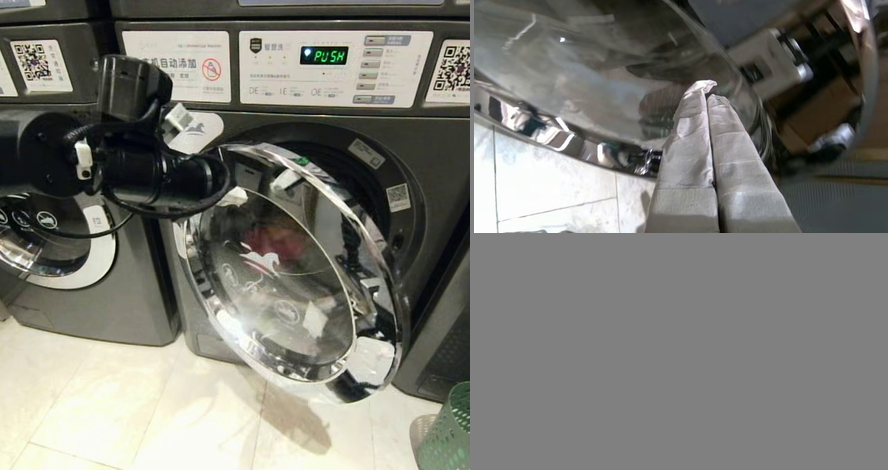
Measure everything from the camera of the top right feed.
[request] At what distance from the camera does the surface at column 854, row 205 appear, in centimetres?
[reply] 107.6 centimetres from the camera.
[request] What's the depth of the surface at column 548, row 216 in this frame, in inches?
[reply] Estimated at 32.7 inches.
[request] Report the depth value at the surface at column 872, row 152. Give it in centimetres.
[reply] Estimated at 100.0 centimetres.
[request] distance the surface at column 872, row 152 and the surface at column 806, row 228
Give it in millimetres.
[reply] Just about 419 millimetres.
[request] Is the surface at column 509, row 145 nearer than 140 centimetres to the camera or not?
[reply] yes
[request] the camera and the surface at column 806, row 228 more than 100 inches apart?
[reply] no
